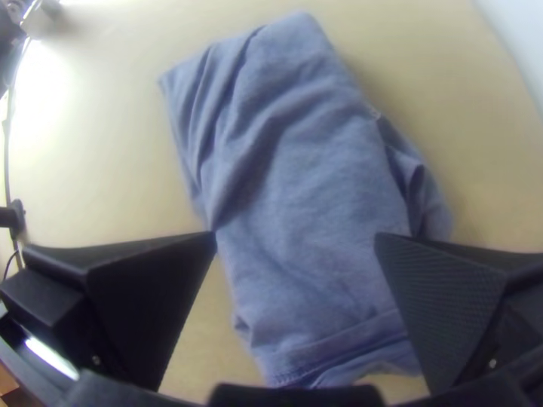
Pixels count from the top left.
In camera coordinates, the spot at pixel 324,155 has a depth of 16.3 centimeters.
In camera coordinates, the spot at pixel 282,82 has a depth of 17.0 centimeters.
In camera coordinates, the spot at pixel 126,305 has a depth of 5.4 centimeters.
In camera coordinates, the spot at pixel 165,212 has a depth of 21.5 centimeters.
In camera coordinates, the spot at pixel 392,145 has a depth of 18.0 centimeters.
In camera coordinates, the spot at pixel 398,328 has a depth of 13.2 centimeters.
